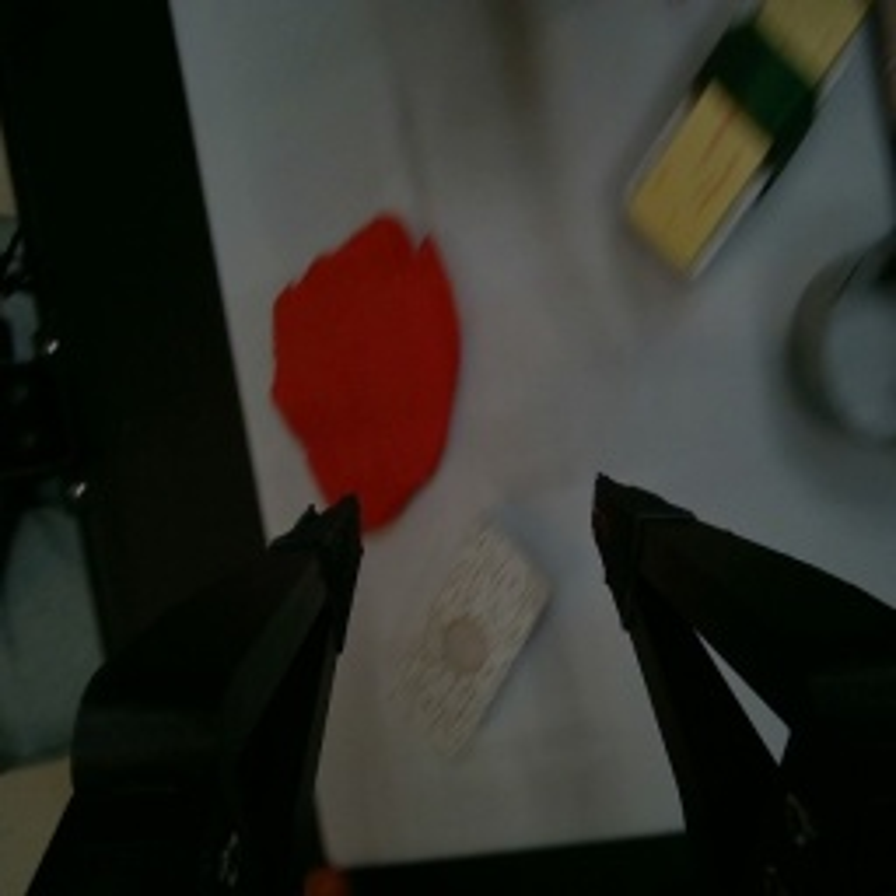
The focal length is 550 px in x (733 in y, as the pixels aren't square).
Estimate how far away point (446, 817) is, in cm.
24.5
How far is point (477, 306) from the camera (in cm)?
24.8
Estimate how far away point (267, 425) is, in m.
0.27
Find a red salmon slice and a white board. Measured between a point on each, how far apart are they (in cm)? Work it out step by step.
Red salmon slice: at (365, 358), depth ≈ 25.0 cm
White board: at (561, 211), depth ≈ 24.4 cm
Offset across the image ≈ 10.0 cm
Depth offset = 25.0 − 24.4 = 0.6 cm
Total distance = √(offset across the image² + depth offset²) = √(10.0² + 0.6²) = 10.0 cm
